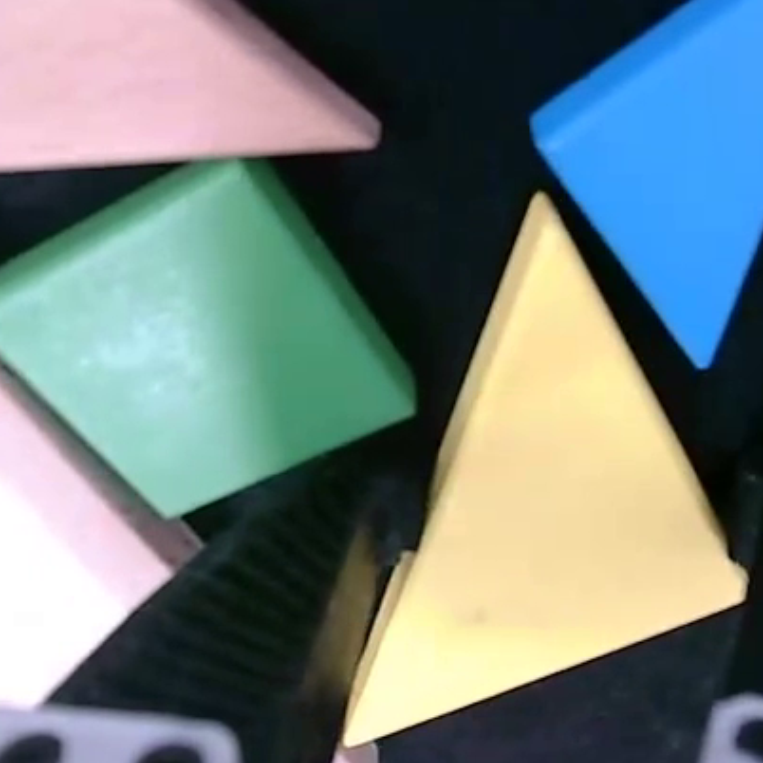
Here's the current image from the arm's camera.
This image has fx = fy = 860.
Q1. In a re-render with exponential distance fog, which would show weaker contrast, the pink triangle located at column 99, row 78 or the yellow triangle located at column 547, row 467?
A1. the yellow triangle

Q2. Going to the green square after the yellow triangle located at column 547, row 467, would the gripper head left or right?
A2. left

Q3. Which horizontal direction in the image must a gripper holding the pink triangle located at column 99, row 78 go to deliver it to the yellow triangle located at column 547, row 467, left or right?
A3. right

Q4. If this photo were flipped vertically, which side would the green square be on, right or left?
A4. left

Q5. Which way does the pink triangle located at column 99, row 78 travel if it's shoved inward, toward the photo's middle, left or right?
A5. right

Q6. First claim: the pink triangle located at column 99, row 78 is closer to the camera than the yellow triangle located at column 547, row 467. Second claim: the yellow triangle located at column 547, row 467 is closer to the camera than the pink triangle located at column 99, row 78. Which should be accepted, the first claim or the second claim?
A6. the first claim

